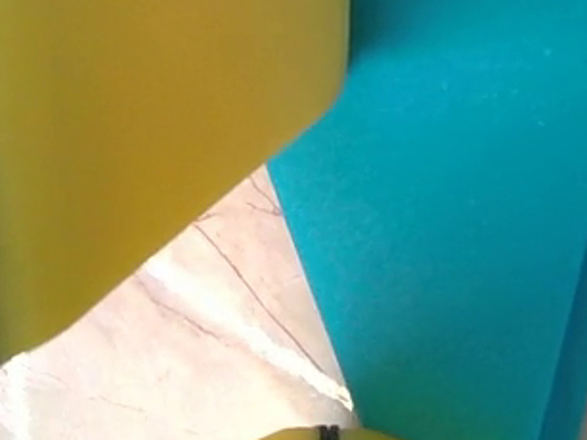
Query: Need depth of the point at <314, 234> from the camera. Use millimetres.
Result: About 86 mm
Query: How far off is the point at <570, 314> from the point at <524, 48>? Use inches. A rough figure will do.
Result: About 1 in
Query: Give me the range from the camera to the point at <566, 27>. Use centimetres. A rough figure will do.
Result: About 6 cm
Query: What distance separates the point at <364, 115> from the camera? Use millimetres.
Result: About 76 mm
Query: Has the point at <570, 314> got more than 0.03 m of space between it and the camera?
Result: Yes
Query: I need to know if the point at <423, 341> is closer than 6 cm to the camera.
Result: No
